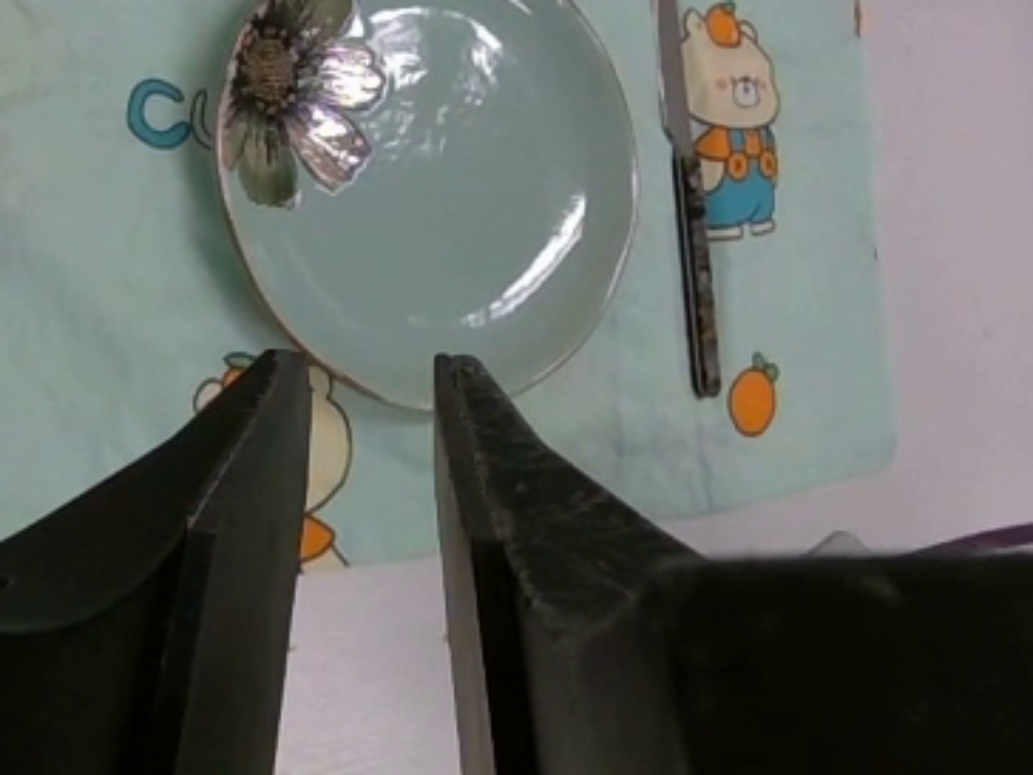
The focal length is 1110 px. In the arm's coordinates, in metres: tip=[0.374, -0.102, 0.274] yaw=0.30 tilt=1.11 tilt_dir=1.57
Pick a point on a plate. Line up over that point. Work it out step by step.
Plate: pixel (472, 180)
Going straight down, the gripper lands at: (1, 392)
Offset right in the image ≈ 0.187 m
Offset up in the image ≈ 0.089 m
Image right, in the arm's axes = (cos(yaw), sin(yaw)) = (cos(0.30), sin(0.30)) = (0.955, 0.296)
Image up, in the arm's axes = (-sin(yaw), cos(yaw)) = (-0.296, 0.955)
Move = offset right * image right + offset up * image up = 0.187 * (0.955, 0.296) + 0.089 * (-0.296, 0.955) = (0.152, 0.140) m
Target = tip + move = (0.374, -0.102) + (0.152, 0.140) = (0.526, 0.038) m
Length of the move = sqrt(0.152^2 + 0.140^2) = 0.207 m
Lined up to begin with (within 0.02 m)? 0.207 >= 0.02, so no
